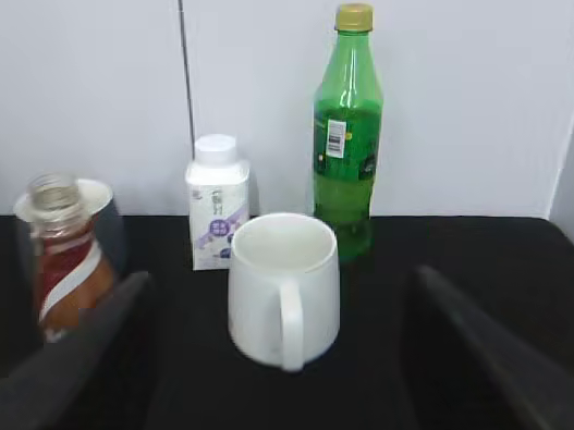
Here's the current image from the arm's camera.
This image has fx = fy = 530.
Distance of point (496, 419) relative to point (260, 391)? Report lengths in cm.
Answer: 27.0 centimeters
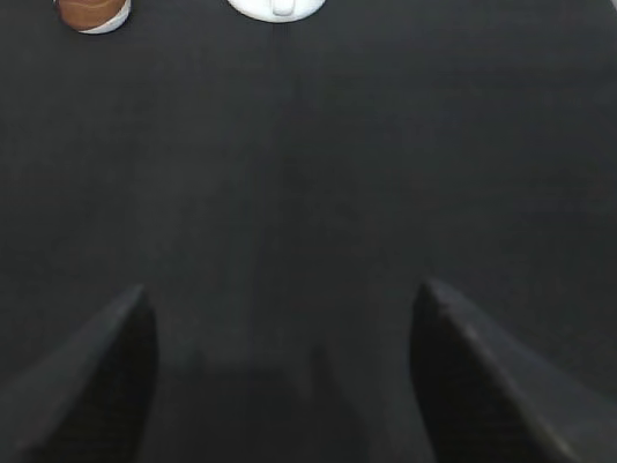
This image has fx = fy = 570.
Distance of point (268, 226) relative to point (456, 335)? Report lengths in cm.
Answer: 21.2 centimeters
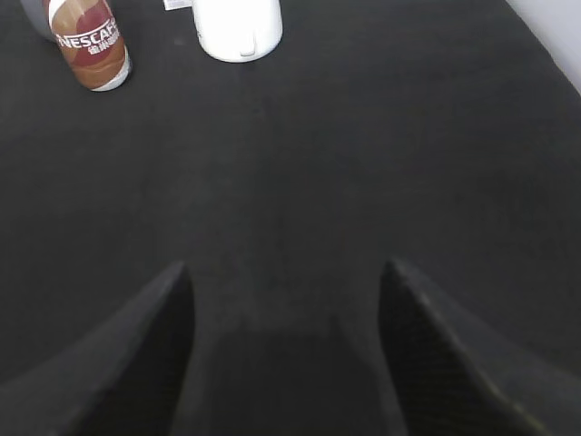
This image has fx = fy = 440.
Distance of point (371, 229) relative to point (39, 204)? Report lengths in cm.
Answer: 24.1 centimeters
